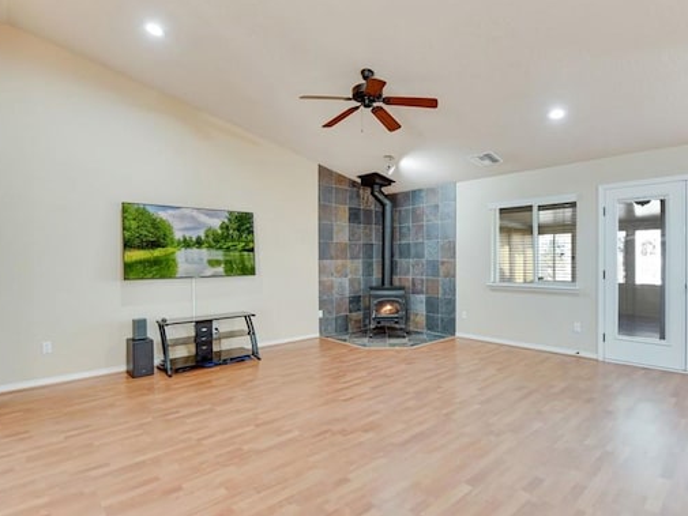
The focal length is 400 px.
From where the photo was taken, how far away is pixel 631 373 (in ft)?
13.8

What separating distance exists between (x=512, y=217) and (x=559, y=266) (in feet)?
3.24

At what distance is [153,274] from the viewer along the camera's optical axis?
488 centimetres

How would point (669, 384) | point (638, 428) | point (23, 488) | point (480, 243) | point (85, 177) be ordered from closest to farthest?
1. point (23, 488)
2. point (638, 428)
3. point (669, 384)
4. point (85, 177)
5. point (480, 243)

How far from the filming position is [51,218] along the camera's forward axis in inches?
171

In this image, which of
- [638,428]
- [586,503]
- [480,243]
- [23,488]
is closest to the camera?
[586,503]

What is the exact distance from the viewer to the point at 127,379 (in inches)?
176

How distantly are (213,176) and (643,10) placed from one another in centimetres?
471

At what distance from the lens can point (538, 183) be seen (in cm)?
542

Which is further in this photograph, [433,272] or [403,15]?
[433,272]

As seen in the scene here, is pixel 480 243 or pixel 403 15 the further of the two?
pixel 480 243

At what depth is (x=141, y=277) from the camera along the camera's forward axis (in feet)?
15.7

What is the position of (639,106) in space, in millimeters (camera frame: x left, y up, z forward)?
(-2771, 1415, 3612)

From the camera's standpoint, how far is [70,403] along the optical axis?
147 inches

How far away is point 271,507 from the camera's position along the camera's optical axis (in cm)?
209

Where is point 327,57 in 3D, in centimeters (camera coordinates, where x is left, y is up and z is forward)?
(14, 179, 366)

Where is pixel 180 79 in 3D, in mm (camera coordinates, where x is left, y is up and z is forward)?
(1782, 1962, 4617)

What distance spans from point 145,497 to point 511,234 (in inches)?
210

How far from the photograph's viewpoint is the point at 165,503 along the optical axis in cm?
216

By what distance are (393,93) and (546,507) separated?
3.60 meters

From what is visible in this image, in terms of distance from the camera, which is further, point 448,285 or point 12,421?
point 448,285

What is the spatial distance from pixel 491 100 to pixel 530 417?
116 inches

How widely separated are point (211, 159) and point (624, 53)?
181 inches
